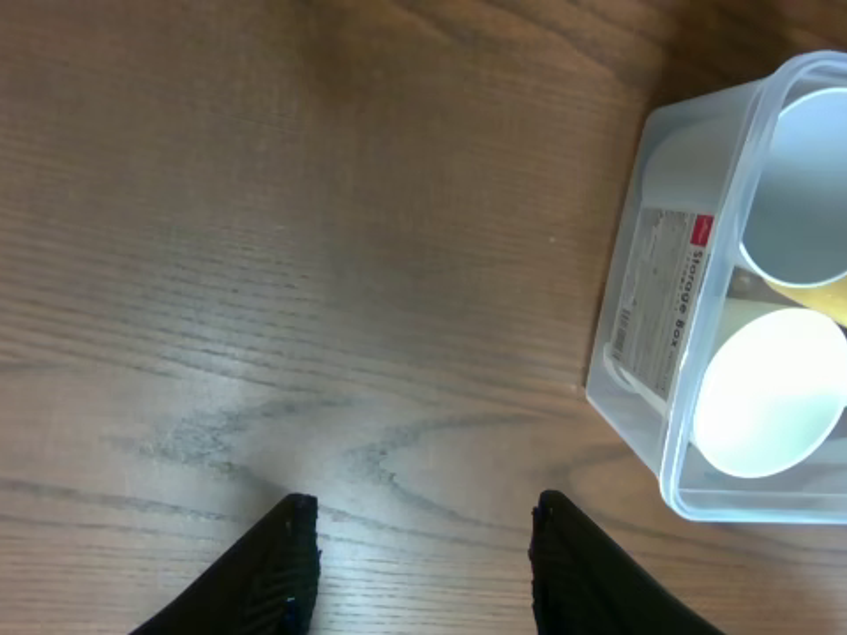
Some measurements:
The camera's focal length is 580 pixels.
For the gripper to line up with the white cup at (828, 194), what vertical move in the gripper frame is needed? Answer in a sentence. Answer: The white cup at (828, 194) is 1.2 cm up.
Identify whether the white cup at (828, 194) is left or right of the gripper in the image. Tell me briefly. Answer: The white cup at (828, 194)? right.
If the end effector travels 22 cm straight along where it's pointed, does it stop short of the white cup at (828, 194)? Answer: no
